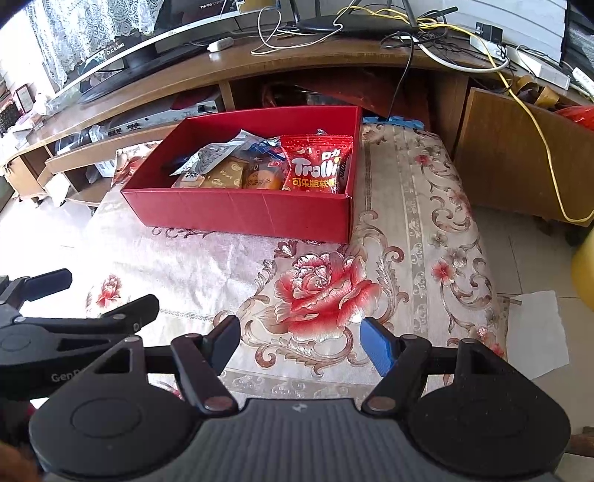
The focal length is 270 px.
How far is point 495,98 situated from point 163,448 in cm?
48.9

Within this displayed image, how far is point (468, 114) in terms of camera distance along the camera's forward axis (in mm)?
328

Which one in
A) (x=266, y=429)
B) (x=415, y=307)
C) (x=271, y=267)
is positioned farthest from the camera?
(x=271, y=267)

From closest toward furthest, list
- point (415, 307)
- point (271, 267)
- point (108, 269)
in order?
1. point (415, 307)
2. point (271, 267)
3. point (108, 269)

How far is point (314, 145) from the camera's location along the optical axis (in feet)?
0.931

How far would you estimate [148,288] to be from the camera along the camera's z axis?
28.7cm

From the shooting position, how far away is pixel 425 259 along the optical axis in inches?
10.37

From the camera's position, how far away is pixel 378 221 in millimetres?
299

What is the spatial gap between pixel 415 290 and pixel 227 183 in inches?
9.11

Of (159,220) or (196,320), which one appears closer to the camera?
(196,320)

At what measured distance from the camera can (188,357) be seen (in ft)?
0.251

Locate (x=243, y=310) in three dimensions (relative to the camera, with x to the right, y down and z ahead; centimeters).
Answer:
(-5.4, 5.1, 26.1)

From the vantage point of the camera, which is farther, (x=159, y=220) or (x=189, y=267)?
(x=159, y=220)

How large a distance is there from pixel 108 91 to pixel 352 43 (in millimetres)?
607

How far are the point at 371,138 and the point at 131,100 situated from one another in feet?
1.395

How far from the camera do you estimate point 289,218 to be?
0.271m

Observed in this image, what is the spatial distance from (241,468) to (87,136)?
0.819 metres

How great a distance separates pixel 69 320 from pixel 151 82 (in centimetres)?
52.9

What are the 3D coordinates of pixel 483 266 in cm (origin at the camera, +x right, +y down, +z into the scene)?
(19.5, 0.9, 24.8)

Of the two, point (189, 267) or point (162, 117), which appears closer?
point (189, 267)

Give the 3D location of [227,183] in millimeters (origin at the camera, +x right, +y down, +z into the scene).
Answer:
(-82, -85, 301)

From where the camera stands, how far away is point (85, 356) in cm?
8.7

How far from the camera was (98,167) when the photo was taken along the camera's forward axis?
70.4 centimetres
